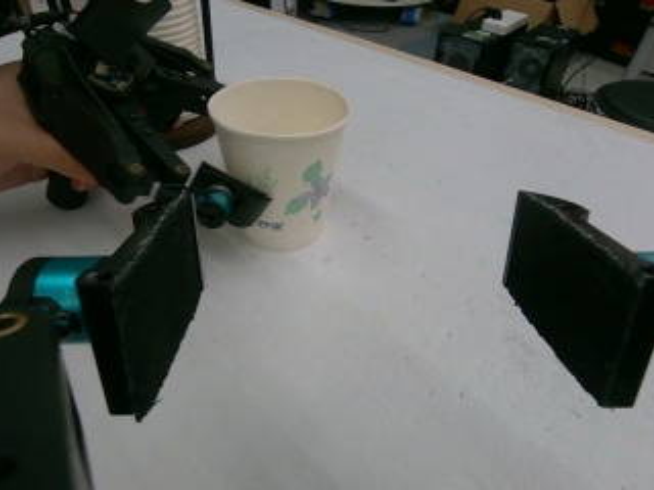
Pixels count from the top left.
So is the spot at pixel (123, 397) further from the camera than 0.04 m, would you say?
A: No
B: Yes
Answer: B: Yes
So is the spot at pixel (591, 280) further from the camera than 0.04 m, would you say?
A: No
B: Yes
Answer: B: Yes
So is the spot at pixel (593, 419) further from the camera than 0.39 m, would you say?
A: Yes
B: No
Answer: B: No
